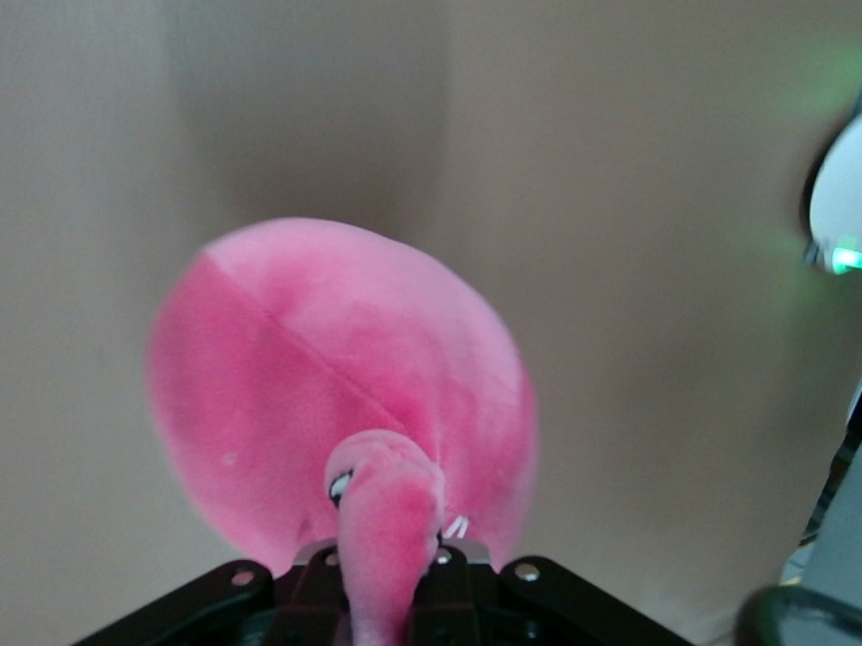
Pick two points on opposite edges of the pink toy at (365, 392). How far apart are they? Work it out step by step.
Actual size ~ 13.1 cm
Edge pixels: (240, 548), (457, 279)
Size in pixels = sqrt((457 - 240)**2 + (548 - 279)**2) = 346 px
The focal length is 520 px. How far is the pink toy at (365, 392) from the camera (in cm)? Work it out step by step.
Depth = focal length * actual size / size in pixels = 520 * 13.1 / 346 = 19.7 cm
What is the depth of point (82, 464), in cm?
37.2
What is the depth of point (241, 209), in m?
0.340
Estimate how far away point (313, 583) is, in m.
0.107
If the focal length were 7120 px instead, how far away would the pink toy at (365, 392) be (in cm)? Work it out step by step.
Depth = focal length * actual size / size in pixels = 7120 * 13.1 / 346 = 269.6 cm
